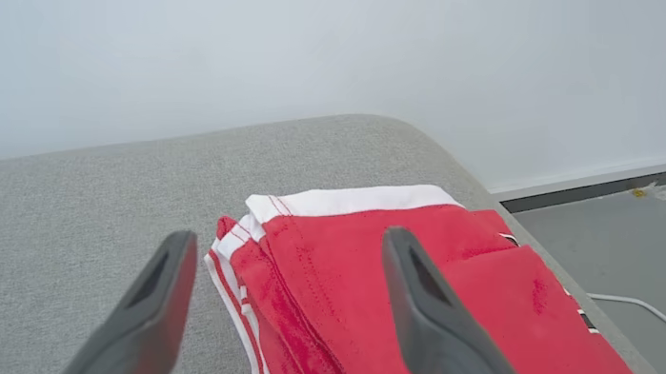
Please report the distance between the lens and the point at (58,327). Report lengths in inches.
It's roughly 9.7 inches from the lens.
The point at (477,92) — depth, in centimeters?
71.2 centimeters from the camera.
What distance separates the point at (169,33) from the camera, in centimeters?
I'd say 52.8 centimeters.
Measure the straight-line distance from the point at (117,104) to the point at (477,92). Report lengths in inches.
Close to 19.5 inches.
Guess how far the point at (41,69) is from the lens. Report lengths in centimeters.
I'd estimate 50.4 centimeters.
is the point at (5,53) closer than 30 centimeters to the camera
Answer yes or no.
no
